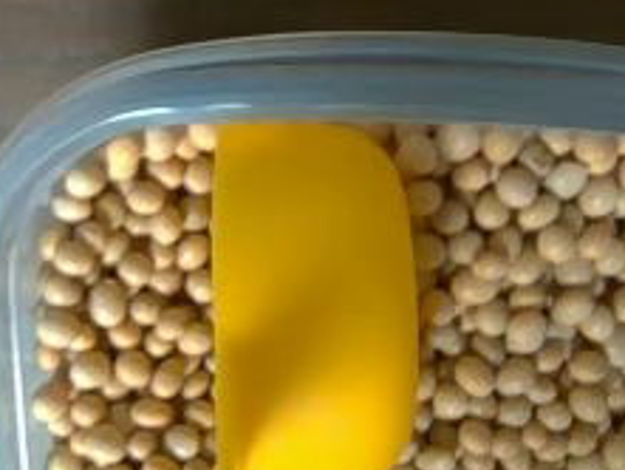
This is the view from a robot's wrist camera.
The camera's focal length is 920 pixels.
Input: Depth of pixel (x=213, y=120) from the viewer?
(1) 40 centimeters
(2) 69 centimeters
(3) 24 centimeters
(4) 14 centimeters
Output: 4
Input: Depth of pixel (x=224, y=151) from the viewer?
(1) 24 centimeters
(2) 9 centimeters
(3) 15 centimeters
(4) 39 centimeters
Output: 3
Input: Depth of pixel (x=24, y=168) from the viewer?
(1) 14 centimeters
(2) 8 centimeters
Output: 1
Input: Depth of pixel (x=513, y=318) from the viewer?
(1) 17 centimeters
(2) 9 centimeters
(3) 32 centimeters
Output: 1
Input: Depth of pixel (x=168, y=159) from the viewer?
(1) 16 centimeters
(2) 24 centimeters
Output: 1
